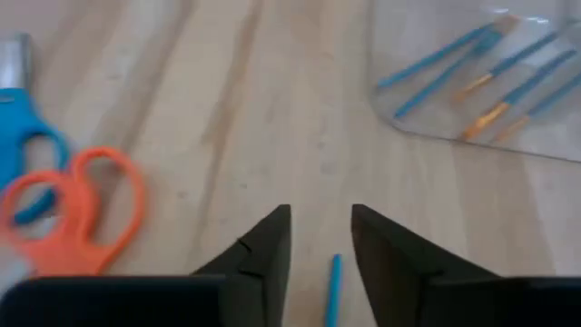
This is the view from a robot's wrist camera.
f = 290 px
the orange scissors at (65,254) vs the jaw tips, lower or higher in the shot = lower
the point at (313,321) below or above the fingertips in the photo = below
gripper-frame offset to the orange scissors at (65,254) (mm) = left 109 / down 25 / forward 8
